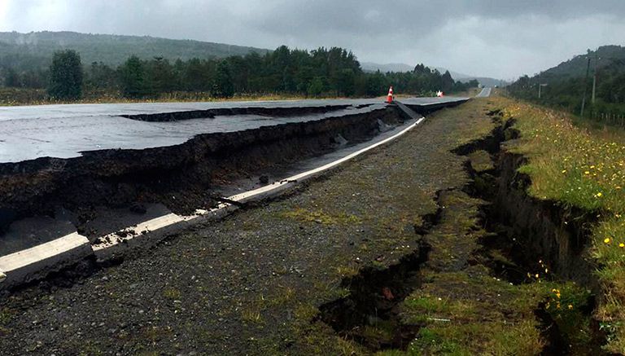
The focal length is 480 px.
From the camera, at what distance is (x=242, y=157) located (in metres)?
8.80

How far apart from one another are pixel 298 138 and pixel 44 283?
884 centimetres

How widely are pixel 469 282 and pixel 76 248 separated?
3.39 m

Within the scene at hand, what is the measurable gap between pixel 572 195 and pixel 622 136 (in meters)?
16.3

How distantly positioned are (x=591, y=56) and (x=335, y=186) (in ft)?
164

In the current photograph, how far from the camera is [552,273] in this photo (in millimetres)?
5008

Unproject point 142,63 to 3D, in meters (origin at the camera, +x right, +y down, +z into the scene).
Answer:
(-15.75, -10.65, 44.44)

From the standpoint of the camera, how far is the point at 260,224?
5387 millimetres

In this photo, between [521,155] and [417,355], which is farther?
[521,155]

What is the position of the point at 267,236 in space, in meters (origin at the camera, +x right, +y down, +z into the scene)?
(-0.47, 0.60, 4.94)

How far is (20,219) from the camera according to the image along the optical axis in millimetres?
4211

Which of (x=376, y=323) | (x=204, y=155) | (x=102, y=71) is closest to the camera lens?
(x=376, y=323)

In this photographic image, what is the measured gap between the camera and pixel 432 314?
361 cm

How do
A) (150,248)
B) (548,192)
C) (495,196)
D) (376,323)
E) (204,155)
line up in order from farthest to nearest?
(495,196) > (204,155) > (548,192) > (150,248) > (376,323)

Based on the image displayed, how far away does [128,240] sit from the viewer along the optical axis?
174 inches

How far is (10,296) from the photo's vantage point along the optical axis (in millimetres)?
3322

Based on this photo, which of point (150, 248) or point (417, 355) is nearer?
point (417, 355)

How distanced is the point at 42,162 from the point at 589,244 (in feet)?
18.1

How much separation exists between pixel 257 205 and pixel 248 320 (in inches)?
120

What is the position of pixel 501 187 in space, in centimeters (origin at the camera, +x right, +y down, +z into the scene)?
(363, 19, 919)

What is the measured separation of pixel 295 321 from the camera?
326 cm

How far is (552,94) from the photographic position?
74812 mm

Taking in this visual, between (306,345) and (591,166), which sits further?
(591,166)
